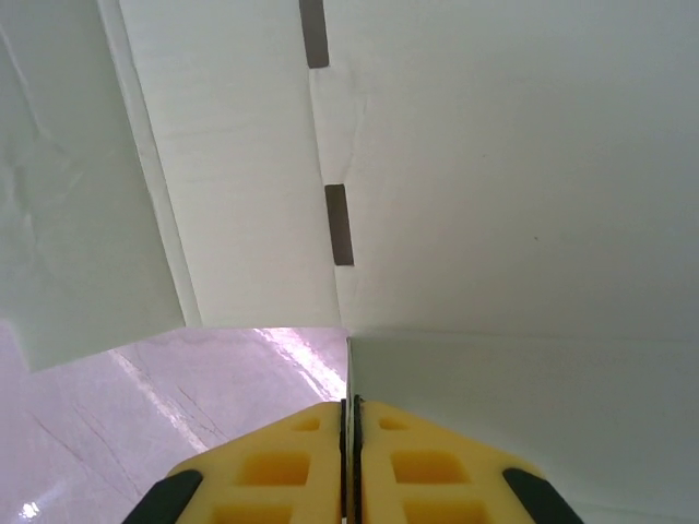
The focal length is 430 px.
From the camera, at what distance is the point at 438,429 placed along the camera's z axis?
75mm

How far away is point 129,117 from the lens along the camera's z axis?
4.18 inches

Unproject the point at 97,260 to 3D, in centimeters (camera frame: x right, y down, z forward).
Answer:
(-6.2, -0.1, 10.6)

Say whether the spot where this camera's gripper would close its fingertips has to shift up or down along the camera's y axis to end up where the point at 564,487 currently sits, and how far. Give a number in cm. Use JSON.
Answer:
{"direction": "down", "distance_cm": 2.1}

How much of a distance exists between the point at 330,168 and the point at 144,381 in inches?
3.77

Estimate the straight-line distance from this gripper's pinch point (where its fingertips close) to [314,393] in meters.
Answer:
0.029

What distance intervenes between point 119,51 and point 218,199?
4.1 centimetres

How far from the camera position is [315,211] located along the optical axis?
0.103 meters

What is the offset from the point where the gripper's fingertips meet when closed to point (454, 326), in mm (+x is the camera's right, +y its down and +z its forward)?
(25, -20, 11)

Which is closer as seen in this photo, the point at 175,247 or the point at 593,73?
the point at 593,73

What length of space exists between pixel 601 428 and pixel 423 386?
4.2cm

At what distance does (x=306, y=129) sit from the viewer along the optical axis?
97 millimetres

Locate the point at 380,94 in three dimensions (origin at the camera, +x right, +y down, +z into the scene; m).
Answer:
(0.008, -0.036, 0.091)

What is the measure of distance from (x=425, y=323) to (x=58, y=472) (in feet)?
0.498

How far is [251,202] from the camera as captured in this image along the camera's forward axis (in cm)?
10.6

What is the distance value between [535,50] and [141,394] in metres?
0.146

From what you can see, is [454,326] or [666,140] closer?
[666,140]

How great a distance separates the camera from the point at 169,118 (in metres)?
0.103

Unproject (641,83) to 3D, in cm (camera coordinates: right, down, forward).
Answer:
(5.6, -3.4, 8.0)

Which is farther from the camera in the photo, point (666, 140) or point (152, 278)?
point (152, 278)

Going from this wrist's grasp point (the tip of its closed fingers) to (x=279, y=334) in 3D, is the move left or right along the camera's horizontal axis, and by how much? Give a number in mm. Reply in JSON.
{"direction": "left", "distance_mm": 20}

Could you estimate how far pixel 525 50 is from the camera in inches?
3.25

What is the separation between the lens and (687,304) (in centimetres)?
8.9

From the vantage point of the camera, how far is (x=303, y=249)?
0.349 feet

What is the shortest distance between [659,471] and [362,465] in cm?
7.9
